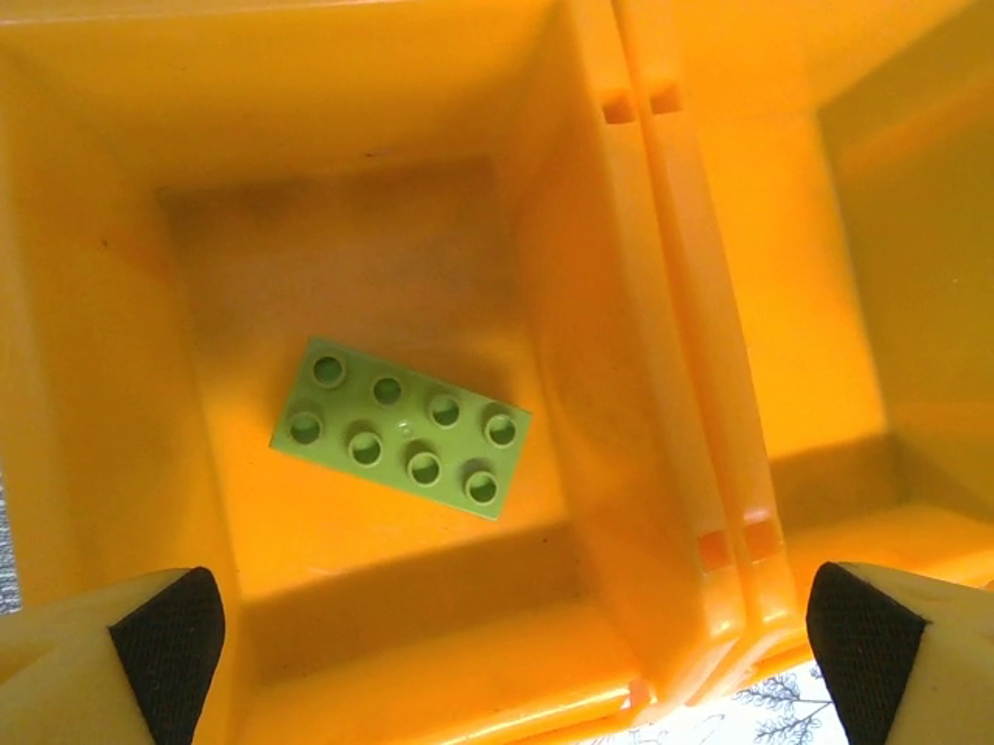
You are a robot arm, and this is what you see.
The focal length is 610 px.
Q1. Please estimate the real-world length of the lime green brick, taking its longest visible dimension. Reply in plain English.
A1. The physical length of the lime green brick comes to roughly 6 centimetres.

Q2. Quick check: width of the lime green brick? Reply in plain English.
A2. A grasp on the lime green brick requires a jaw opening of about 3 centimetres.

